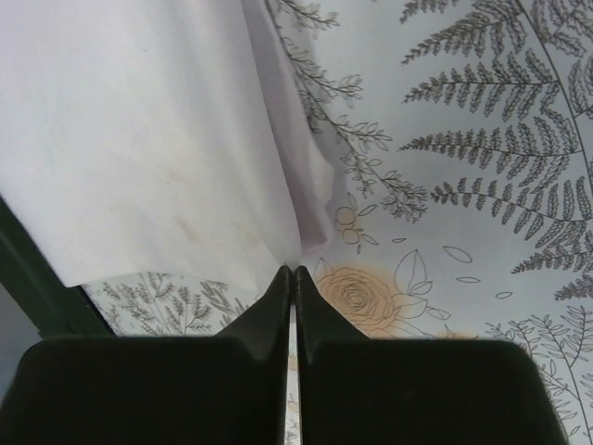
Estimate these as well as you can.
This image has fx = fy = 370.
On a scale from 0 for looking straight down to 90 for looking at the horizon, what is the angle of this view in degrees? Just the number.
38

